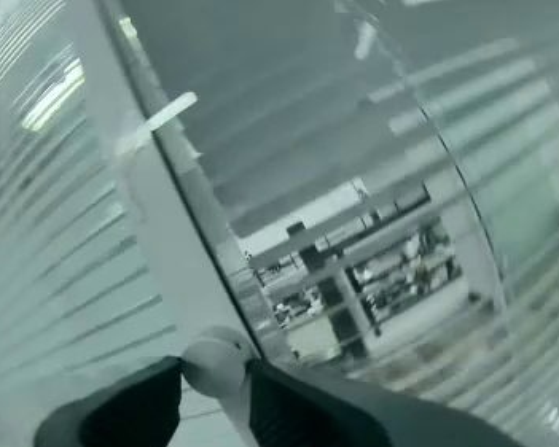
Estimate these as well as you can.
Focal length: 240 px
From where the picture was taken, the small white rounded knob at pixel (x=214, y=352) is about 9 cm away.
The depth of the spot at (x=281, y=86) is 13 cm.
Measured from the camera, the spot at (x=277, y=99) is 13 cm away.
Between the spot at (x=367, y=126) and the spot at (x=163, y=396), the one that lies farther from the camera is the spot at (x=367, y=126).
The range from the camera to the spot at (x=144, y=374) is 7 cm.
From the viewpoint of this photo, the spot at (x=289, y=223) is 12 cm away.
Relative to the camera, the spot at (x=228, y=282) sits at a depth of 11 cm.
